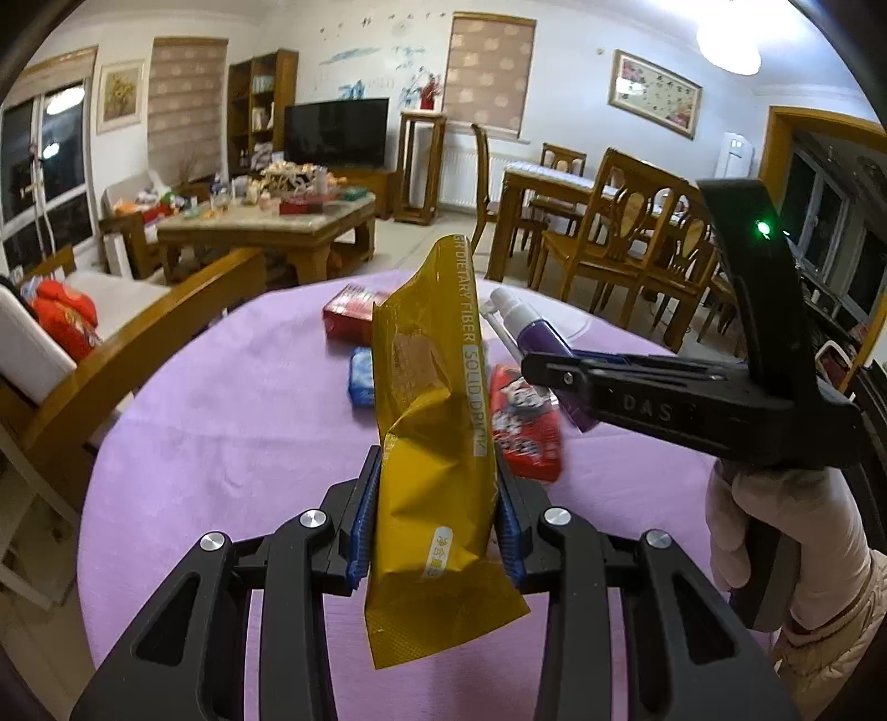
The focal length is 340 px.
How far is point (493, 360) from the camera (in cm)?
32.0
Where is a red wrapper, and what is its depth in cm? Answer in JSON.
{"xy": [527, 427], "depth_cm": 21.7}
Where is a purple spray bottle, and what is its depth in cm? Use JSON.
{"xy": [533, 328], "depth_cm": 21.3}
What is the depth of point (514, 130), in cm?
275.3
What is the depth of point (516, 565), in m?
0.067
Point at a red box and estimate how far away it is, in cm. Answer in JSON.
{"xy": [350, 312], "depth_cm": 29.9}
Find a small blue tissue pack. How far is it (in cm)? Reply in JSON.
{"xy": [362, 377], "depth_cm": 25.6}
